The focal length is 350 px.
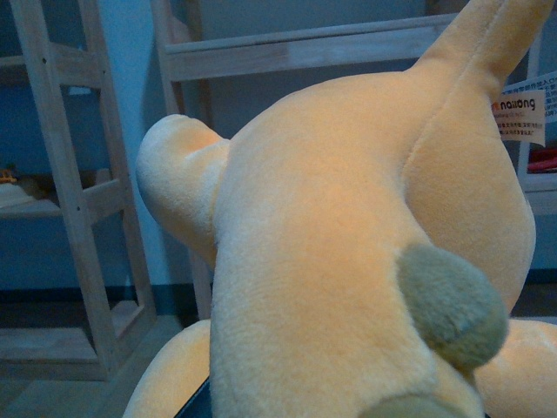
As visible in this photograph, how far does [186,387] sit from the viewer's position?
4.19 inches

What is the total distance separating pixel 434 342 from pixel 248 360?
32mm

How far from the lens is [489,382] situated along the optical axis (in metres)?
0.11

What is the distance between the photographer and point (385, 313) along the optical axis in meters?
0.06

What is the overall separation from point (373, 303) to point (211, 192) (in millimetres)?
64

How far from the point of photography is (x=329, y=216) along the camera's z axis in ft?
0.22

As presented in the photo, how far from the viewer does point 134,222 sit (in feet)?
3.13

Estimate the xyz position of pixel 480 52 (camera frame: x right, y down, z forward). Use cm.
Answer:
(7.3, -5.8, 12.4)

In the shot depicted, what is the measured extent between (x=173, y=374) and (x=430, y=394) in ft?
0.27

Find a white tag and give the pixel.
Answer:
[520,117]

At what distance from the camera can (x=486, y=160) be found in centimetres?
11.5

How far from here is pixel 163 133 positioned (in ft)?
0.44

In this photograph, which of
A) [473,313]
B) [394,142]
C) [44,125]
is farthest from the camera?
[44,125]

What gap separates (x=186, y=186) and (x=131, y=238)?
0.92 meters

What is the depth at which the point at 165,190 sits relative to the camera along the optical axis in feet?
0.39

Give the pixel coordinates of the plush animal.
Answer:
[331,244]

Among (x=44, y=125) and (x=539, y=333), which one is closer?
(x=539, y=333)

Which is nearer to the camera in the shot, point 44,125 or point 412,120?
point 412,120

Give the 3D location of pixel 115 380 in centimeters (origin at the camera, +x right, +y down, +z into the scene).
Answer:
(-39.8, 41.0, 83.7)
